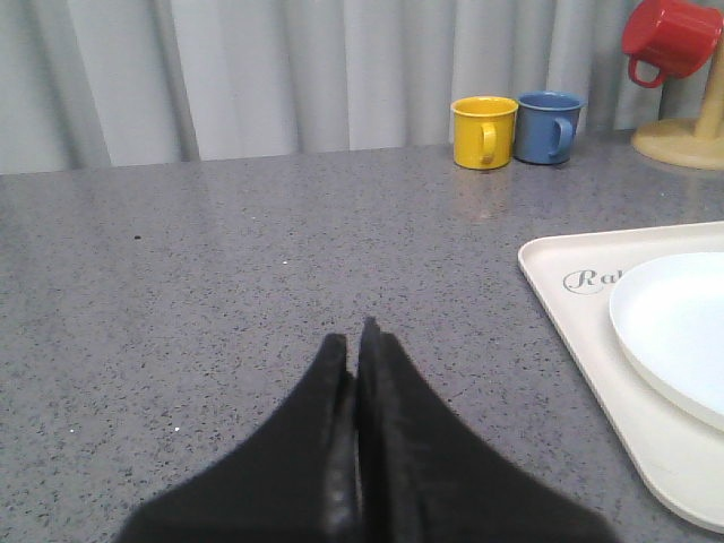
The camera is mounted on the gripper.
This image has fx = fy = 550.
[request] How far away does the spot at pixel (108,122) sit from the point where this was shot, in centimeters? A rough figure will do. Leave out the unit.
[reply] 70
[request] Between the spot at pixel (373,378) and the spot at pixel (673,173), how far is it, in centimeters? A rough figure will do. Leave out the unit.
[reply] 62
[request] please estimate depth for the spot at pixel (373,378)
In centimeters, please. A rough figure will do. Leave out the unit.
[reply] 10
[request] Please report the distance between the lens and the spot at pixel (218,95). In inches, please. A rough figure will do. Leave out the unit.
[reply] 27
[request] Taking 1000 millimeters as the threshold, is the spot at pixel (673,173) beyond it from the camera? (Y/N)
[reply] N
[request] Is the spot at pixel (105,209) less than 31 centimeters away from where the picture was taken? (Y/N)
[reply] N
